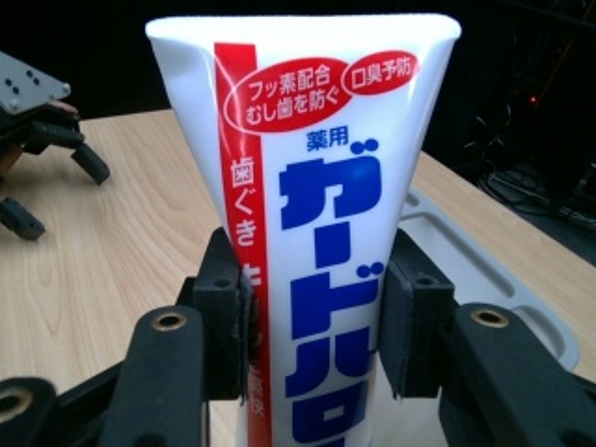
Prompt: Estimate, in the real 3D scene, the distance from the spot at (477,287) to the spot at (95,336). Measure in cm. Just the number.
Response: 25

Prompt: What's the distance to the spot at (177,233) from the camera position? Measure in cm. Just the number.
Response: 37

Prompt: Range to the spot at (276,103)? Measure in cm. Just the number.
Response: 7

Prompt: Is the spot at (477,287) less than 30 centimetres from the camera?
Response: yes

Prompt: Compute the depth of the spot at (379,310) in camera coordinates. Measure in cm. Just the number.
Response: 9

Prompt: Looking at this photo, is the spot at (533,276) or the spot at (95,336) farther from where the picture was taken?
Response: spot at (533,276)

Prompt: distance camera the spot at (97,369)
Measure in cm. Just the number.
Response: 26

